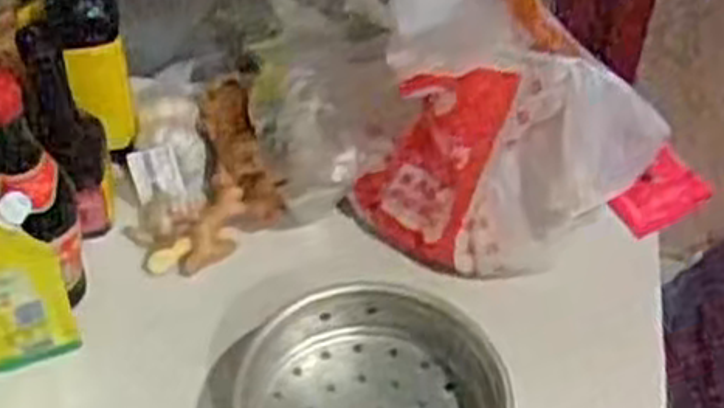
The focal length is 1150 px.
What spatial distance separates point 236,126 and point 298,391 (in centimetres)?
23.6

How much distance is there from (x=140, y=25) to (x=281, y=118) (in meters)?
0.210

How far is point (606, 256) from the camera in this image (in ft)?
3.138

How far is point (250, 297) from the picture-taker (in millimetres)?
935

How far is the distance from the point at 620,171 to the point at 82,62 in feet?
1.388

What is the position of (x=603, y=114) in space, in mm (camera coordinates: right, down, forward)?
(173, -65, 865)

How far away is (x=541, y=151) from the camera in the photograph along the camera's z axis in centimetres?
87.0

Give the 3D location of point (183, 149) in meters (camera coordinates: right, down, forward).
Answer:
(-0.148, -0.045, 0.950)

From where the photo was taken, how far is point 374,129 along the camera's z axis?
94.2cm

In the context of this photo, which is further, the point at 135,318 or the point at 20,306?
the point at 135,318

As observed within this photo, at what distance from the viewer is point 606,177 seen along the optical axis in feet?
2.956

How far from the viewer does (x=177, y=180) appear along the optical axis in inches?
37.47

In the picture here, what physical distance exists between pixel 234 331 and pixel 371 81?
227 millimetres

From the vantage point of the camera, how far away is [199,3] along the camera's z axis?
1.010 meters

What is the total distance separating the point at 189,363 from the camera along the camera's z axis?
0.901 metres

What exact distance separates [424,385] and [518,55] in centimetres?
24.7

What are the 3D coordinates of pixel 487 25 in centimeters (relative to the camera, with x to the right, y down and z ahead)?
(9.1, -13.1, 87.0)

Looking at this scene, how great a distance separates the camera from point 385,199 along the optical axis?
2.985 feet

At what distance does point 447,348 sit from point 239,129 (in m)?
0.252
